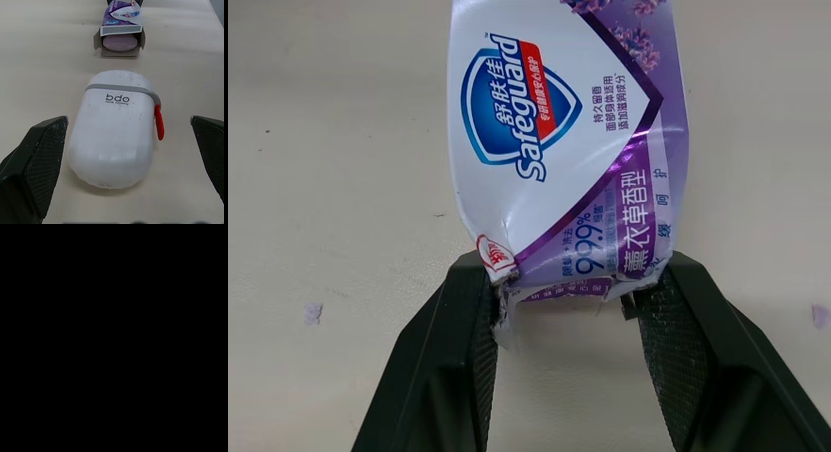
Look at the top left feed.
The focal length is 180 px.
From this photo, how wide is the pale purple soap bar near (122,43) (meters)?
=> 0.023 meters wide.
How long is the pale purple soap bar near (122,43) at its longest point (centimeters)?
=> Maybe 4.7 centimeters.
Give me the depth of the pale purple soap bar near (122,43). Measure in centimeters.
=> The camera is 25.3 centimeters from the pale purple soap bar near (122,43).
